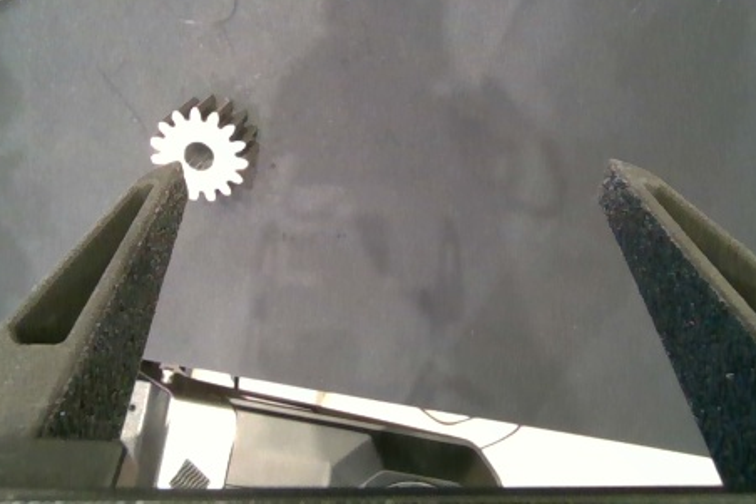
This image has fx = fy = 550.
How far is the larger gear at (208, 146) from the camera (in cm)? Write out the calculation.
Real size ≈ 4.9 cm
Opposite edges: (173, 113), (243, 180)
Size in the image = √((243 − 173)² + (180 − 113)²) = 97 px
Distance = focal length × real size / size in the image = 550 × 4.9 / 97 = 27.8 cm
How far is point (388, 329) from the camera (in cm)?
35.4
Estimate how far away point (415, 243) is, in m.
0.328
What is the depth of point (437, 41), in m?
0.280
